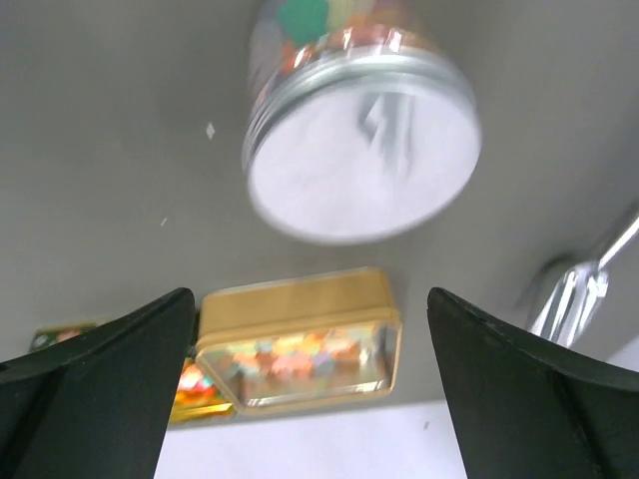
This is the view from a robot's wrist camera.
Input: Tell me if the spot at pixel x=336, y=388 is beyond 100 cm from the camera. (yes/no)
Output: No
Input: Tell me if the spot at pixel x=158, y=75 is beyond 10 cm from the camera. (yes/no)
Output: Yes
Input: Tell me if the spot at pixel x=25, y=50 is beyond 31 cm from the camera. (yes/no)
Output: No
